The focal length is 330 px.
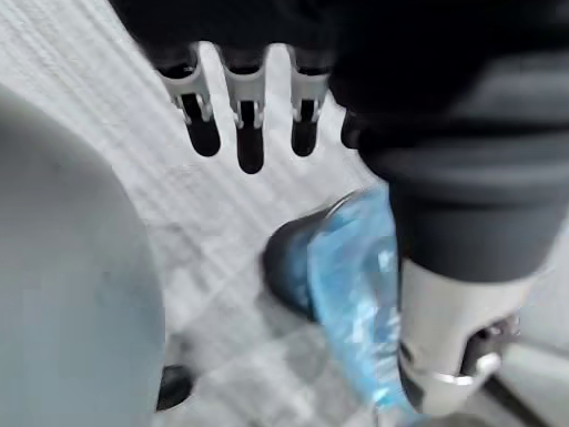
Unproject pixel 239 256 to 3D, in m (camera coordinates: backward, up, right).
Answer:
(-0.602, -0.078, -0.081)

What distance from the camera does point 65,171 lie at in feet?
0.579

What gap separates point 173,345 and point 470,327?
55.9cm

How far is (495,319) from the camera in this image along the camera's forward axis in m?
0.065

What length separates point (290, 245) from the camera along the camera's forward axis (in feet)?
1.750

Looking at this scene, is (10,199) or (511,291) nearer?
(511,291)

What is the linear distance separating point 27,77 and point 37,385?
1.713ft

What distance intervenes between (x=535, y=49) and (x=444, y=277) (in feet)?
0.123

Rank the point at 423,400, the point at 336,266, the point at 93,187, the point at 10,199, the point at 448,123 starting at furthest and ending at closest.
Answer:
the point at 336,266 → the point at 93,187 → the point at 10,199 → the point at 423,400 → the point at 448,123

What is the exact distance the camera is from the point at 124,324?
179 mm

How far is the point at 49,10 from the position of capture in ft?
1.690

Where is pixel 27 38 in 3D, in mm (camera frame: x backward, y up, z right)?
(-499, 256, -377)

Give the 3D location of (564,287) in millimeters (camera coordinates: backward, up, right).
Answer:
(-553, -123, 463)

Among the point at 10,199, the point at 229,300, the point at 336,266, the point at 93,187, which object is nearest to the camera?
the point at 10,199

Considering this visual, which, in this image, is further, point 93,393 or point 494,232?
point 93,393

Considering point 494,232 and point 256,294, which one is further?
point 256,294

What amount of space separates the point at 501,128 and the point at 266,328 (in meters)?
0.611

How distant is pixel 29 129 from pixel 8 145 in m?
0.027

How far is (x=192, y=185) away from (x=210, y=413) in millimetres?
390

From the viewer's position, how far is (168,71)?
12.3 cm

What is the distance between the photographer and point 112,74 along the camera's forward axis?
543 millimetres

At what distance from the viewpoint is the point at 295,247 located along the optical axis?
51.1 cm

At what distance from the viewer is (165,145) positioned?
56.7cm
